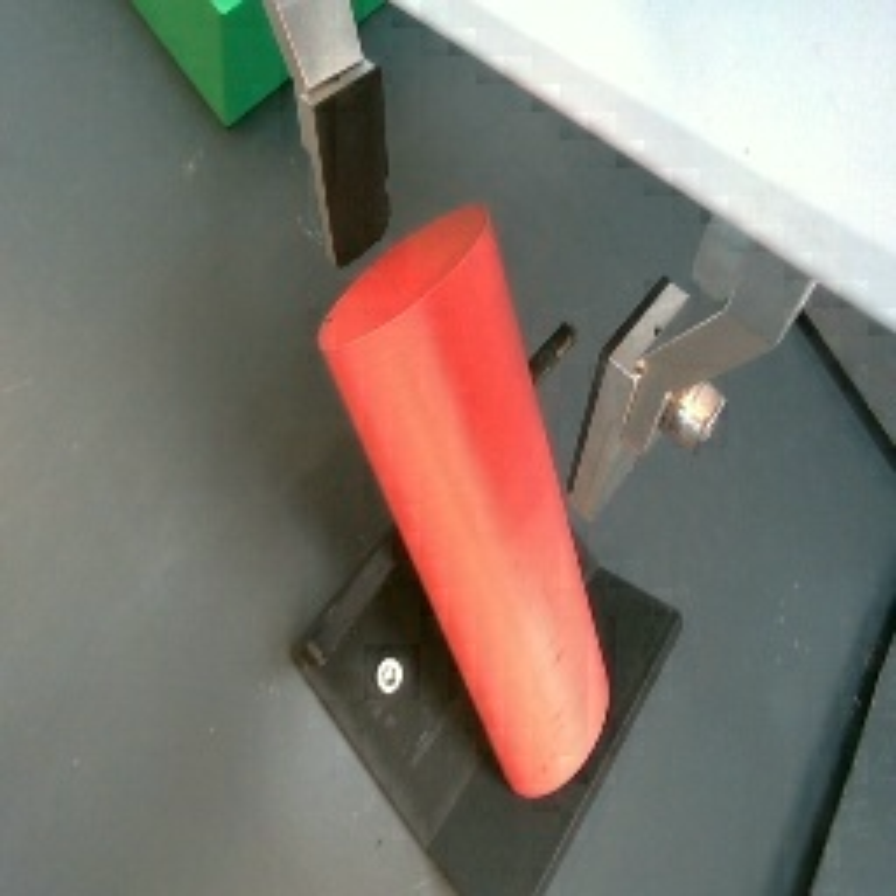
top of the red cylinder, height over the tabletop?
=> Measured up from the tabletop, the highest point of the red cylinder is at 4.8 inches.
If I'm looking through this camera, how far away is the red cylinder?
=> The red cylinder appears at a camera distance of 5.0 inches.
